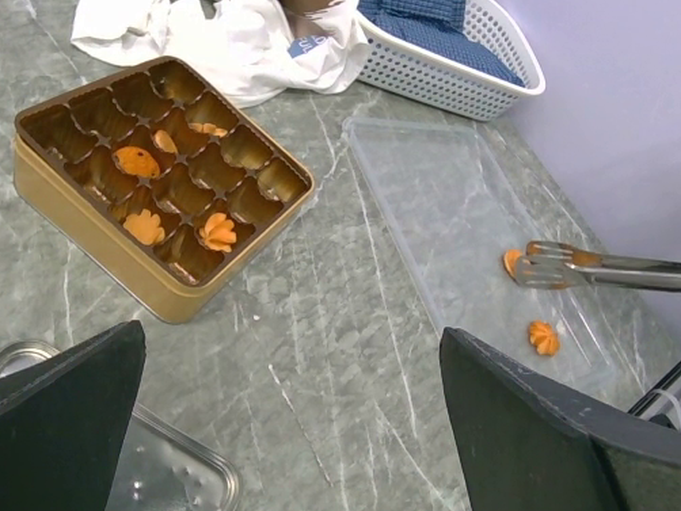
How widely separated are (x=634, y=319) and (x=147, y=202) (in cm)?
66.0

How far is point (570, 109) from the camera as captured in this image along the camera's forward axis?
83.7 cm

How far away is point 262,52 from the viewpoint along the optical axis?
1.996 feet

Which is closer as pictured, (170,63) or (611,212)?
(170,63)

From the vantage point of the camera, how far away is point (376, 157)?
64.9 cm

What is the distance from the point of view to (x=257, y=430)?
1.297 feet

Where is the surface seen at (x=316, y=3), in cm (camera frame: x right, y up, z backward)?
(-2.8, 29.2, -62.1)

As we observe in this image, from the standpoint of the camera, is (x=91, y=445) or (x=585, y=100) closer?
(x=91, y=445)

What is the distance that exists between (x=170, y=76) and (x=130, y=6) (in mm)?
118

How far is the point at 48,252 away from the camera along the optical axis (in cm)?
38.7

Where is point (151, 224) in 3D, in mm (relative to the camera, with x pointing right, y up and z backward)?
(-143, 24, -396)

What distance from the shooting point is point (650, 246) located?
0.79 m

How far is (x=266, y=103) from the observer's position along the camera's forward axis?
0.60 metres

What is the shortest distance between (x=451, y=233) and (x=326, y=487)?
1.136 ft

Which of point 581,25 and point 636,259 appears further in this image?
point 581,25

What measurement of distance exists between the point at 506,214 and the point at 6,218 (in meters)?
0.58

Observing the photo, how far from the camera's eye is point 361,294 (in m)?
0.52
